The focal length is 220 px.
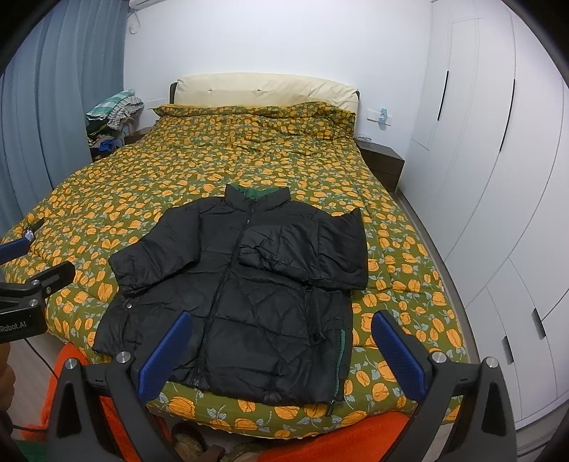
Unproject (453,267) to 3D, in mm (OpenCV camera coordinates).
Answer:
(1095, 143, 1042)

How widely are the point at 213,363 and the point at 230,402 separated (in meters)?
0.070

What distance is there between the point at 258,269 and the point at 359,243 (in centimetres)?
21.9

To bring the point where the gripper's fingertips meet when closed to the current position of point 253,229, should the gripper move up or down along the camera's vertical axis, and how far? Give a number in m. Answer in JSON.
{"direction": "up", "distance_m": 0.073}

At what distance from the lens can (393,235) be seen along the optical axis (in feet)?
2.017

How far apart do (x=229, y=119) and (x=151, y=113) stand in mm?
1146

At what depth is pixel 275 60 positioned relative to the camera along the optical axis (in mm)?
1367

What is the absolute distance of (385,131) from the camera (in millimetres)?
1668

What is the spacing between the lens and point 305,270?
44.6cm

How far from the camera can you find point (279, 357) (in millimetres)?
317

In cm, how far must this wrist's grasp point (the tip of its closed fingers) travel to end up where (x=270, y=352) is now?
23.5

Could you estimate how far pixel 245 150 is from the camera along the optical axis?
119.8cm

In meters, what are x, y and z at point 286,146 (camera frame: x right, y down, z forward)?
(0.049, -0.592, 1.244)

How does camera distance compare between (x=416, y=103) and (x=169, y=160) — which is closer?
(x=169, y=160)

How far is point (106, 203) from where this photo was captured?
66.0 cm

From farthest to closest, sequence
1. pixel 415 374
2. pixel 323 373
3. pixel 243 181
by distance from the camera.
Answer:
pixel 243 181 > pixel 323 373 > pixel 415 374

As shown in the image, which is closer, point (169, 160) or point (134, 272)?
point (134, 272)

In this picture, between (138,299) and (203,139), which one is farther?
(203,139)

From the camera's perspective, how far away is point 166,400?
257 millimetres

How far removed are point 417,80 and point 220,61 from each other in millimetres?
1799

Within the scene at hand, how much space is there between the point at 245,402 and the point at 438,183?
1.747 metres

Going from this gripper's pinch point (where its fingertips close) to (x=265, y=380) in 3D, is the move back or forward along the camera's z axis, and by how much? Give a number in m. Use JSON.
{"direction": "forward", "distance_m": 0.154}

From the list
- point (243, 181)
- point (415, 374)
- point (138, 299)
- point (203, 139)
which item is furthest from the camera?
point (203, 139)

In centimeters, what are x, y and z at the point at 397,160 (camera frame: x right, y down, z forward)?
(95.3, -67.8, 148.8)

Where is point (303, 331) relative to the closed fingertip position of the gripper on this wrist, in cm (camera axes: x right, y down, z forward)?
(4.3, 11.8, 23.9)

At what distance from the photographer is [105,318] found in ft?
1.024

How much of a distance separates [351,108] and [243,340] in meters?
1.779
